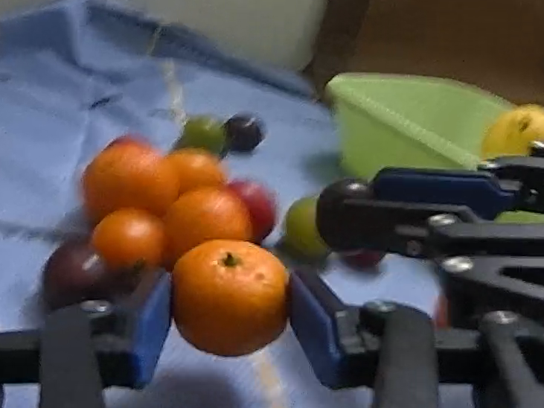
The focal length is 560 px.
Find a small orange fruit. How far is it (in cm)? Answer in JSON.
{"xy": [127, 176], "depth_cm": 21.7}
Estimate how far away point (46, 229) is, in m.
0.223
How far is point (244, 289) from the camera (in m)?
0.136
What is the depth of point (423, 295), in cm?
23.8
